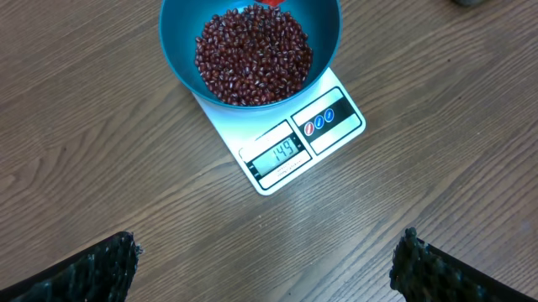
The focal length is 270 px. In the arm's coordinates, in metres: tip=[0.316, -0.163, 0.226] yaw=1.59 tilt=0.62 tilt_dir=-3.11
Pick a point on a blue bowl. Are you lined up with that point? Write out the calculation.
Blue bowl: pixel (180, 30)
Where the gripper would land, going straight down: (270, 212)
Offset right in the picture ~ -0.092 m
Offset up in the picture ~ 0.184 m
Picture right, in the arm's axes = (cos(yaw), sin(yaw)) = (cos(1.59), sin(1.59)) = (-0.019, 1.000)
Picture up, in the arm's axes = (-sin(yaw), cos(yaw)) = (-1.000, -0.019)
Move = offset right * picture right + offset up * picture up = -0.092 * (-0.019, 1.000) + 0.184 * (-1.000, -0.019) = (-0.182, -0.095) m
Target = tip + move = (0.316, -0.163) + (-0.182, -0.095) = (0.134, -0.258) m
Distance to move = sqrt((-0.182)**2 + (-0.095)**2) = 0.205 m
Lined up (within 0.02 m)? 0.205 >= 0.02, so no
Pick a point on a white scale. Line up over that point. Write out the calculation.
White scale: pixel (341, 126)
Where the gripper would land, going straight down: (270, 212)
Offset right in the picture ~ 0.082 m
Offset up in the picture ~ 0.100 m
Picture right, in the arm's axes = (cos(yaw), sin(yaw)) = (cos(1.59), sin(1.59)) = (-0.019, 1.000)
Picture up, in the arm's axes = (-sin(yaw), cos(yaw)) = (-1.000, -0.019)
Move = offset right * picture right + offset up * picture up = 0.082 * (-0.019, 1.000) + 0.100 * (-1.000, -0.019) = (-0.102, 0.080) m
Target = tip + move = (0.316, -0.163) + (-0.102, 0.080) = (0.214, -0.083) m
Distance to move = sqrt((-0.102)**2 + 0.080**2) = 0.130 m
Lined up before the move (within 0.02 m)? 0.130 >= 0.02, so no
